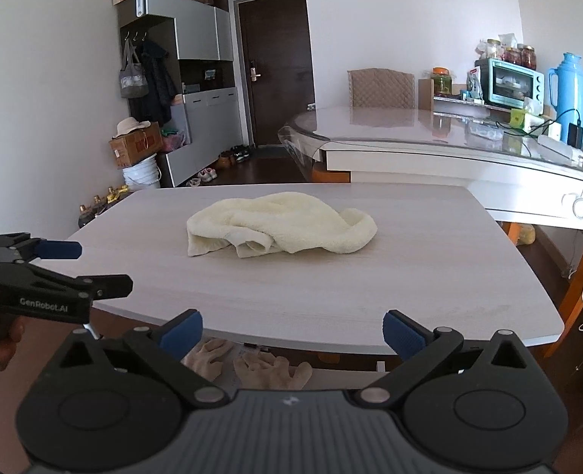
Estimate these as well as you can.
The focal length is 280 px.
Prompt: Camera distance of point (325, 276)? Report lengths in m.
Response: About 0.296 m from the camera.

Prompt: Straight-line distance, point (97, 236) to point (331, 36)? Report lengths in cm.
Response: That's roughly 184.7 cm.

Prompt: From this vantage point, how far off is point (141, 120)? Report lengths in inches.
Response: Close to 81.7 in.

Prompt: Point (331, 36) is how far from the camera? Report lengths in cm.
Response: Depth: 153.4 cm.

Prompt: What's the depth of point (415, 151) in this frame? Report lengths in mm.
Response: Estimated at 469 mm.

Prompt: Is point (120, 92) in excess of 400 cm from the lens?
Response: No.

